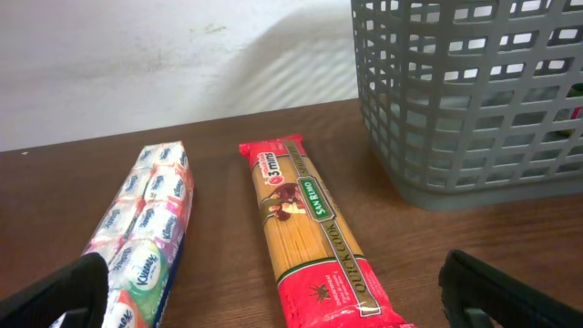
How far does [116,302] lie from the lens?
0.20 m

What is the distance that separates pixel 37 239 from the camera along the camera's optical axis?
365mm

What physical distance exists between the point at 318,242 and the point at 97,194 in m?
0.35

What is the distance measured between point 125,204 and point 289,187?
0.17m

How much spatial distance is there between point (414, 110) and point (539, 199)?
206 millimetres

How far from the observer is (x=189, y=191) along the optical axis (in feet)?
1.19

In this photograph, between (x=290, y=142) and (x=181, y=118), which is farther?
(x=181, y=118)

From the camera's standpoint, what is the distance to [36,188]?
46.2 cm

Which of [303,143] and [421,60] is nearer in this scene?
[421,60]

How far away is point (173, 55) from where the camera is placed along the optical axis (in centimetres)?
54.2

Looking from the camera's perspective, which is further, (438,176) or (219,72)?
(219,72)

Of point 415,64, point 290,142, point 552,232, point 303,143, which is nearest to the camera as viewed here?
point 415,64

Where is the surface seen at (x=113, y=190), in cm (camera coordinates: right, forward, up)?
(-26.6, 43.8, -3.9)

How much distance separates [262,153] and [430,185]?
0.22m

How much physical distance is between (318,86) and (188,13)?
276 mm

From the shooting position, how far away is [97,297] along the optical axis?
9.0 centimetres

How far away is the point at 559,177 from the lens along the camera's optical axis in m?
0.30

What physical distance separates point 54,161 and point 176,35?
31.9 centimetres

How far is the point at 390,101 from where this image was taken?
0.31 m

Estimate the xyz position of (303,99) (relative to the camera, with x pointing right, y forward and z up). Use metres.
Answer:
(0.025, 0.625, 0.138)

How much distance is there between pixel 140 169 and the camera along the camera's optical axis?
0.34m

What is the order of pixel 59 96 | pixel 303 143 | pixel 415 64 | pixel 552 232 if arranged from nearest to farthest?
pixel 415 64
pixel 552 232
pixel 303 143
pixel 59 96

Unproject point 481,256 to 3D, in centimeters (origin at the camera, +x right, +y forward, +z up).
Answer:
(18.4, 28.5, -8.9)
